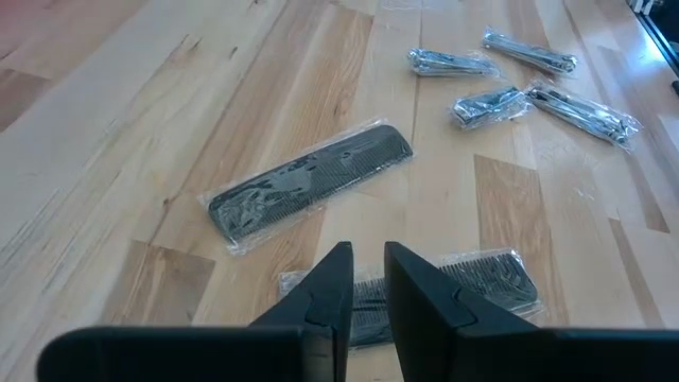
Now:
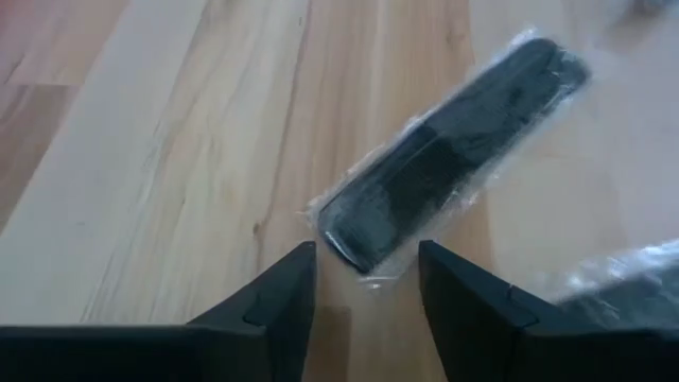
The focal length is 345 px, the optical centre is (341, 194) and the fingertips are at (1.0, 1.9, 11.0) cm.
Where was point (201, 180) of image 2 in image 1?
[135, 163]
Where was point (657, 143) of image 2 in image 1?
[437, 201]
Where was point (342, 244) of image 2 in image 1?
[221, 222]
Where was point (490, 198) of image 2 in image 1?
[327, 213]
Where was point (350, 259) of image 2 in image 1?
[224, 233]
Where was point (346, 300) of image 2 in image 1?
[214, 256]
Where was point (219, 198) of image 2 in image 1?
[145, 177]
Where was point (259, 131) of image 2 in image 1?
[188, 140]
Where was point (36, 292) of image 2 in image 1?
out of view
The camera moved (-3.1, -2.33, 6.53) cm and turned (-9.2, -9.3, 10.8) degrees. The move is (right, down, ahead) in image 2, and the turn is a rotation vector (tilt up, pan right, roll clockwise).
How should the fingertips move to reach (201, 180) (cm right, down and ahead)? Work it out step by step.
Same point in image 1: (135, 163)
Lens distortion: small
With the camera's turn undone = (135, 163) rotated by (9.2, 9.3, -10.8) degrees = (195, 143)
Shift in y = 143 - 180 = -37 px
Pixels from centre = 143 - 194 = -51 px
Depth = (focal length × move down - pixels from centre × move ahead) / shift = (345 × (-2.33) - (-51) × 6.53) / (-37) = (-803.85 - (-333.03)) / (-37) = -470.82 / (-37) = 12.7 cm
Right of the camera = (x - centre x) × depth / focal length = (201 - 341) × 12.7 / 345 = -5.2 cm
Down from the camera = (y - centre y) × depth / focal length = (180 - 194) × 12.7 / 345 = -0.5 cm
From the fingertips = (right, down, depth) - fingertips = (-5.2, -0.5, 12.7) - (1.0, 1.9, 11.0) = (-6.2, -2.4, 1.7) cm
Is that point where the fingertips would close? no
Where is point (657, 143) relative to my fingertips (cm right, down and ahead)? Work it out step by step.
Same point in image 1: (437, 201)
Lens distortion: small
With the camera's turn undone = (437, 201) rotated by (9.2, 9.3, -10.8) degrees = (497, 119)
Shift in x = 497 - 657 = -160 px
Pixels from centre = 497 - 341 = 156 px
Depth = (focal length × move right - pixels from centre × move ahead) / shift = (345 × (-3.1) - 156 × 6.53) / (-160) = (-1069.5 - 1018.68) / (-160) = -2088.18 / (-160) = 13.1 cm
Right of the camera ≈ 12.2 cm
Down from the camera ≈ -2.0 cm
From the fingertips = (right, down, depth) - fingertips = (12.2, -2.0, 13.1) - (1.0, 1.9, 11.0) = (11.2, -3.9, 2.1) cm
Is that point where the fingertips would close? no
